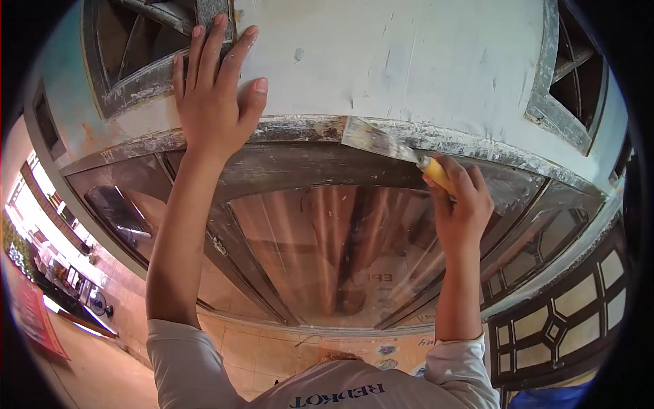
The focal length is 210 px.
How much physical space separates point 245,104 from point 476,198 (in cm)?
26.7

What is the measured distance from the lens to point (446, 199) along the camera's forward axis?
217mm

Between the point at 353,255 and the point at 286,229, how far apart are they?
1.485 feet

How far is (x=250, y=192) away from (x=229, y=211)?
0.314 feet

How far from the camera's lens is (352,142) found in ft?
0.60

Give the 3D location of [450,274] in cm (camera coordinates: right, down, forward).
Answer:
(19.0, 9.6, 25.0)

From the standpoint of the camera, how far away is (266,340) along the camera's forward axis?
1675 mm

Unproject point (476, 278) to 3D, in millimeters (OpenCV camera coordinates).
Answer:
(236, 105, 234)

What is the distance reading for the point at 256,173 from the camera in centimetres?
30.4

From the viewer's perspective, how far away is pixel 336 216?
723mm

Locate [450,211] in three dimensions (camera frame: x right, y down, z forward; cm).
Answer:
(15.7, 0.4, 21.5)

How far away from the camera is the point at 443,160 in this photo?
0.20 metres

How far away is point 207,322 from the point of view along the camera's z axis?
73.22 inches

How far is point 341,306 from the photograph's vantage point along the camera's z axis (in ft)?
5.47

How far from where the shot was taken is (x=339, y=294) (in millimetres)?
1565
